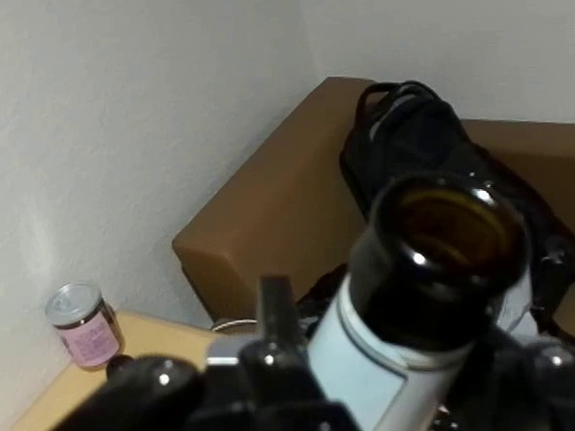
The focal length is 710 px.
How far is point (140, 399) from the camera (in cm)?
11.2
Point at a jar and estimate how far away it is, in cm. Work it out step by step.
Pixel: (80, 314)
Endpoints: (63, 287), (107, 360)
Size in the image = sqrt((107 - 63)^2 + (360 - 287)^2) = 85 px
Physical size ≈ 12.8 cm
Distance = focal length * physical size / size in the image = 710 * 12.8 / 85 = 106.9 cm
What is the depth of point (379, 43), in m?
1.481
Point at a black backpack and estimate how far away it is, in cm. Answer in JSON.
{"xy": [407, 137], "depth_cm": 126.4}
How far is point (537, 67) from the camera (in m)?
1.345
